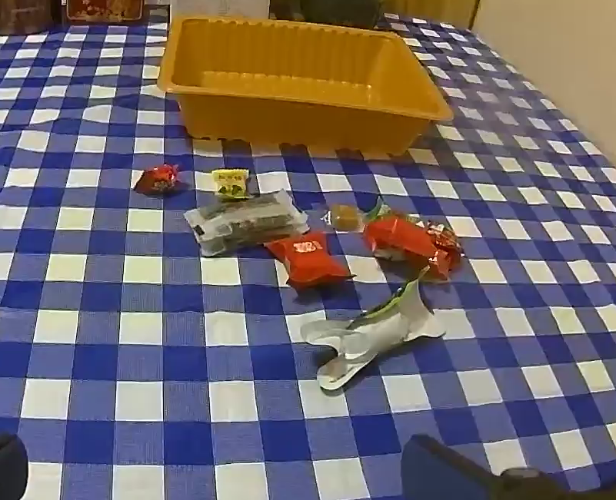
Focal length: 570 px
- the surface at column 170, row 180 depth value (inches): 18.2
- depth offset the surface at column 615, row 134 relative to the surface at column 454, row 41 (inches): -8.8
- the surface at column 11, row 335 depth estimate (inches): 12.9
